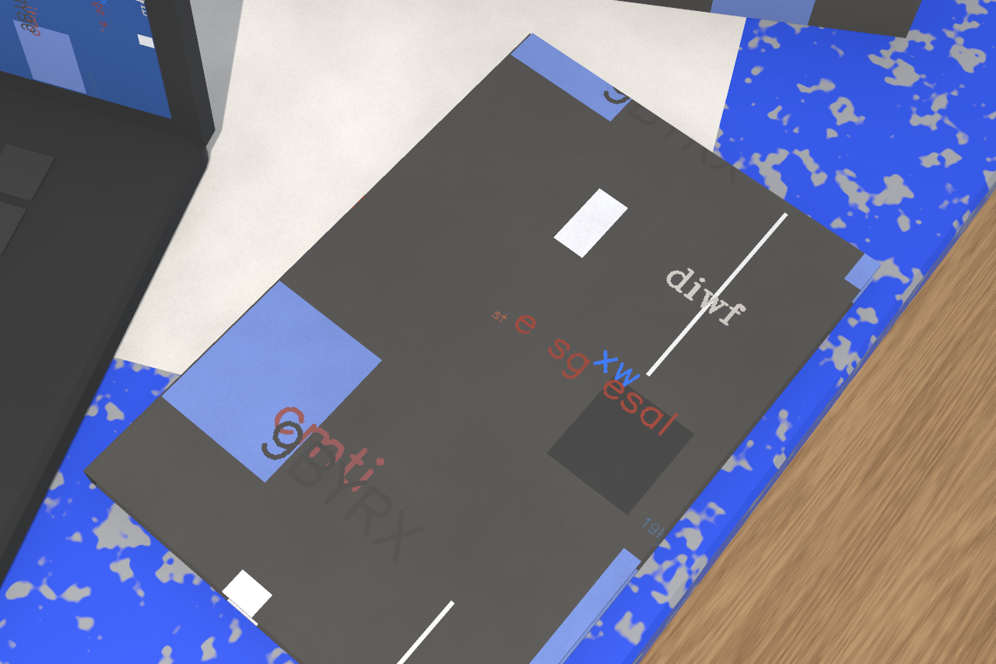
A straight line from the spot at (952, 77) to the book at (486, 382) would be 188 mm long.
A straight line from the spot at (78, 252) to the spot at (832, 656) would be 814 mm long.
A straight line from the spot at (945, 205) to the spot at (347, 284) would be 185 mm long.
A straight line from the spot at (917, 96) to the spot at (801, 5) would be 47 mm long.
The estimated depth of the spot at (78, 252) from the camera is 409 mm.
